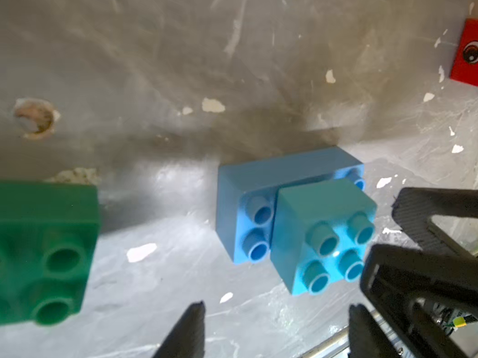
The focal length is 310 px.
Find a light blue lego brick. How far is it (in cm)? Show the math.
Position in the image: (326, 212)
Edges: (273, 233), (368, 241)
Size in pixels = sqrt((368 - 273)^2 + (241 - 233)^2) = 95 px
Actual size ≈ 3.5 cm
Depth = focal length * actual size / size in pixels = 310 * 3.5 / 95 = 11.4 cm
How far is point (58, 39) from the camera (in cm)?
8.0
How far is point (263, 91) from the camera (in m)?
0.118
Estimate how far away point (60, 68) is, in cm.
8.2
